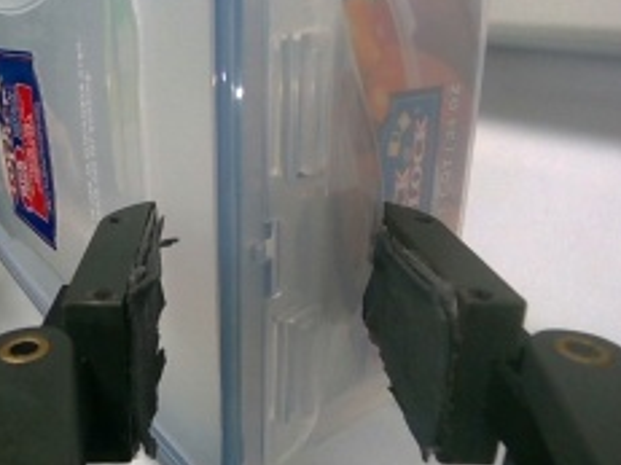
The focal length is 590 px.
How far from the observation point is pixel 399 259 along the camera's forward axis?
9.2 cm

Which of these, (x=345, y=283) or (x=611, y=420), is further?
(x=345, y=283)

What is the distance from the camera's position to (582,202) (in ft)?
0.730

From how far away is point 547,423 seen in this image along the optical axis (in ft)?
0.218

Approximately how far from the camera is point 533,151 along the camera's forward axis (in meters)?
0.242

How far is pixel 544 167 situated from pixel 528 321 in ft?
0.207

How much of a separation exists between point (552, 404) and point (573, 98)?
0.684 ft

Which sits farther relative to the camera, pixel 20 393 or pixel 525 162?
pixel 525 162

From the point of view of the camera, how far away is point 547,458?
6.9cm

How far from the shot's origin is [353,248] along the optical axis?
0.102 metres

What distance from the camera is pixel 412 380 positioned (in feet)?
0.287

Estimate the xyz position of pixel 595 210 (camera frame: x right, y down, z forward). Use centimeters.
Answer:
(9.6, -0.8, 21.9)

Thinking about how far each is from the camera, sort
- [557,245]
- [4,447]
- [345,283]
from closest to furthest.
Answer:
[4,447] → [345,283] → [557,245]

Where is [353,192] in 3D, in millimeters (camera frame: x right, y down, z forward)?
(7, -7, 98)

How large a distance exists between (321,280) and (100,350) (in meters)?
0.041

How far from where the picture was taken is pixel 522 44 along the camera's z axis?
0.262 m

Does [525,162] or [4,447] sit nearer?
[4,447]

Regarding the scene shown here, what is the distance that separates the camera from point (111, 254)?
7.8cm

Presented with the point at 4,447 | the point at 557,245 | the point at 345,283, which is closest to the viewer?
the point at 4,447

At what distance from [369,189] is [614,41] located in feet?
0.599

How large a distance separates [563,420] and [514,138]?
0.661ft

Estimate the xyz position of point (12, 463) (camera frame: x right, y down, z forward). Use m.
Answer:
(-0.025, 0.020, 0.047)

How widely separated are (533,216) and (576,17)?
8.5cm
